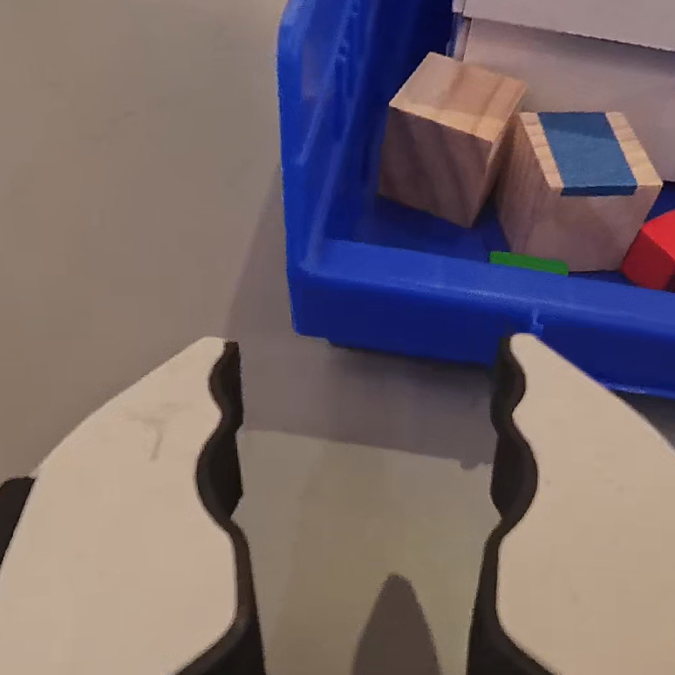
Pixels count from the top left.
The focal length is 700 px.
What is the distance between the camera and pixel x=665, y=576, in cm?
about 7.4 centimetres
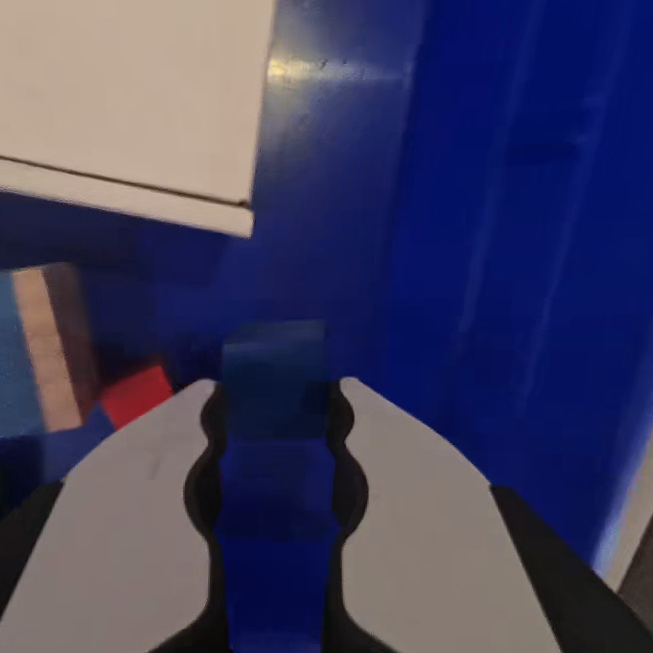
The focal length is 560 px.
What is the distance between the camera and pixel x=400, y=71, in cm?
about 18.1 centimetres
